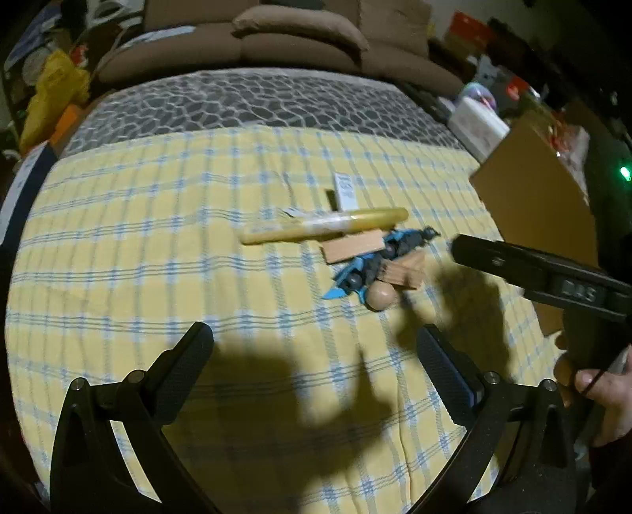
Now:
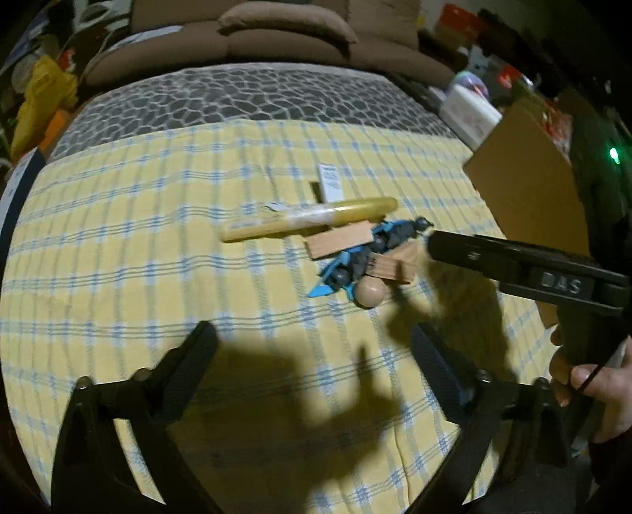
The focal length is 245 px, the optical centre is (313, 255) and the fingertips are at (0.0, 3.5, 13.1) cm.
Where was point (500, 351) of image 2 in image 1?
[501, 356]
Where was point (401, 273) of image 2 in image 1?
[409, 279]
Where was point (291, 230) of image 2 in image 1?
[308, 235]
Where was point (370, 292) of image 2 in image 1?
[380, 297]
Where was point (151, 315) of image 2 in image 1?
[171, 312]
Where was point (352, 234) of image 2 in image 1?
[365, 241]
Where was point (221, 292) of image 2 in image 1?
[241, 292]
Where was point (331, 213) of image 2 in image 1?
[347, 221]
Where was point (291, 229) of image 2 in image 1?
[308, 235]
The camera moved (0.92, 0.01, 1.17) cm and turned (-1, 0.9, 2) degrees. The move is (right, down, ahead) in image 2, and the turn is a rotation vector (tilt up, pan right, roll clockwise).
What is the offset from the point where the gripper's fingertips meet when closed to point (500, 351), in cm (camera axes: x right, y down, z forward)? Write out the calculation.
Same point in image 1: (501, 356)
Lens distortion: too large to triangulate
Estimated depth ≈ 18.7 cm
Right of the camera ≈ 19.6 cm
Down from the camera ≈ 10.1 cm
From the fingertips = (right, down, depth) - fingertips = (19.6, 10.1, 18.7) - (0.0, 3.5, 13.1) = (19.6, 6.6, 5.6) cm
Between the fingers? no
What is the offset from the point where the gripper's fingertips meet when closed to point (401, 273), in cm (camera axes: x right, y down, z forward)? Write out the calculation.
Same point in image 1: (409, 279)
Lens distortion: small
Corrected for the turn = (409, 279) rotated by (1, -0.9, -2) degrees = (405, 271)
Disparity in x = 405 - 401 = 4 px, too small to triangulate
Estimated depth ≈ 18.4 cm
Right of the camera ≈ 6.9 cm
Down from the camera ≈ 1.4 cm
From the fingertips = (right, down, depth) - fingertips = (6.9, 1.4, 18.4) - (0.0, 3.5, 13.1) = (6.9, -2.1, 5.3) cm
Between the fingers? no
